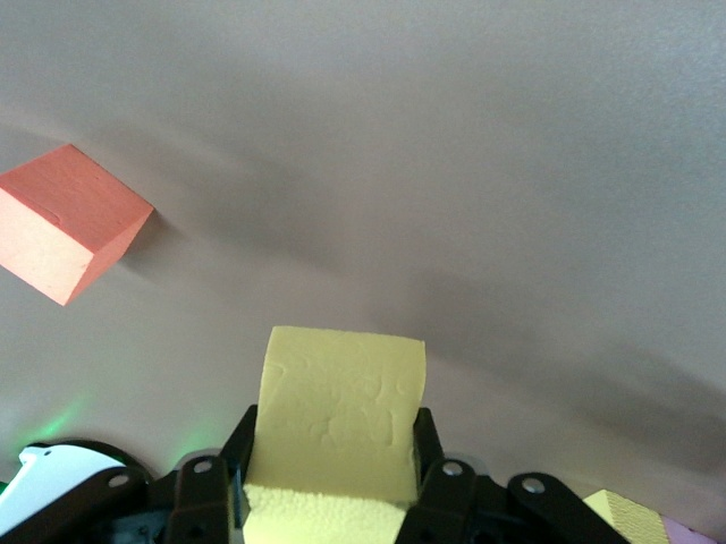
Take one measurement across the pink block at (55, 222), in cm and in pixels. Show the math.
Physical size ≈ 8.2 cm
Edge pixels: (16, 275), (99, 165)
Size in the image = √((99 - 16)² + (275 - 165)²) = 138 px
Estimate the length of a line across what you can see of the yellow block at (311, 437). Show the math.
Physical size ≈ 4.7 cm
Edge pixels: (255, 434), (411, 445)
Size in the image = √((411 - 255)² + (445 - 434)²) = 156 px
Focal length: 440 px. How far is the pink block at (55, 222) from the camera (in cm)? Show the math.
Distance = focal length × physical size / size in the image = 440 × 8.2 / 138 = 26.1 cm
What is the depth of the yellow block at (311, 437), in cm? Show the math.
Distance = focal length × physical size / size in the image = 440 × 4.7 / 156 = 13.3 cm
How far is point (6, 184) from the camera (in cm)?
23.2
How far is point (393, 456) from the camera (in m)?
0.13
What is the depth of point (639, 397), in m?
0.31
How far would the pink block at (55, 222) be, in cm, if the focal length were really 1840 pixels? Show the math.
Distance = focal length × physical size / size in the image = 1840 × 8.2 / 138 = 109.3 cm
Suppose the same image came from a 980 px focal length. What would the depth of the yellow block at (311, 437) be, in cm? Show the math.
Distance = focal length × physical size / size in the image = 980 × 4.7 / 156 = 29.5 cm
